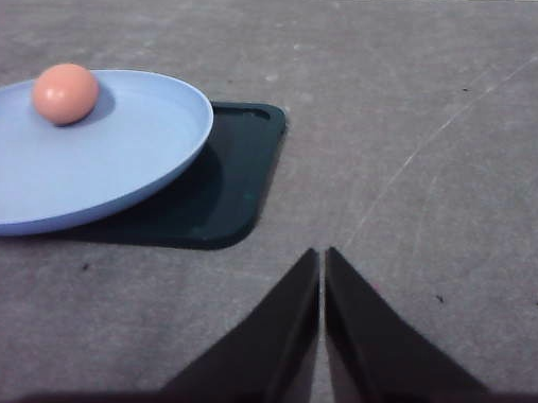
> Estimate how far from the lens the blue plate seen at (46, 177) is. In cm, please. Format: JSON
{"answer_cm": 32.7}
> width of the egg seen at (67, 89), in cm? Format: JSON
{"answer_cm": 4.9}
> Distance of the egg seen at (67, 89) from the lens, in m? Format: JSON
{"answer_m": 0.364}
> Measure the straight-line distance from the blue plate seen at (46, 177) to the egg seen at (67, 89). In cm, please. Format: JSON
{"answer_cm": 7.4}
